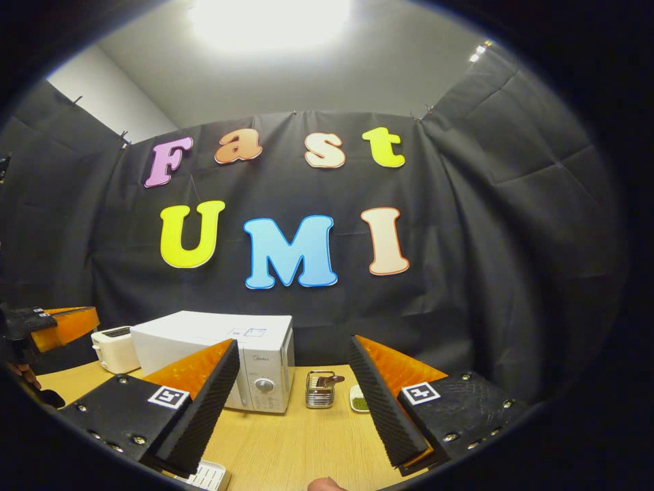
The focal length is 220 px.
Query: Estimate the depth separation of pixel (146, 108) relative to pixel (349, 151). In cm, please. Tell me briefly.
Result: 34.9 cm farther.
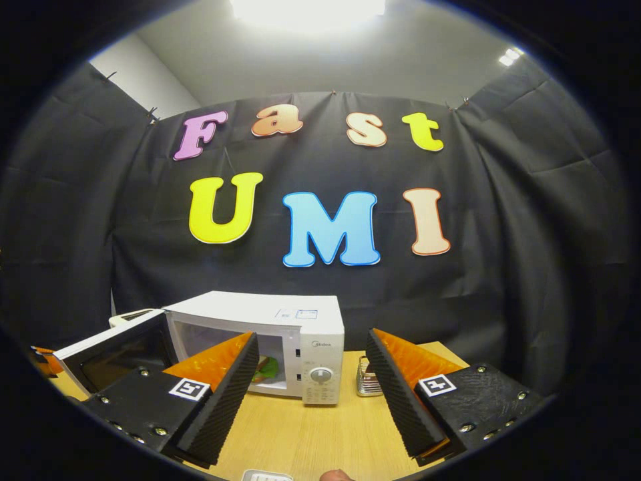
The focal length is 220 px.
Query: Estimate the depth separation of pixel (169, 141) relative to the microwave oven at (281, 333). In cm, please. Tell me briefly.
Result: 44.7 cm farther.
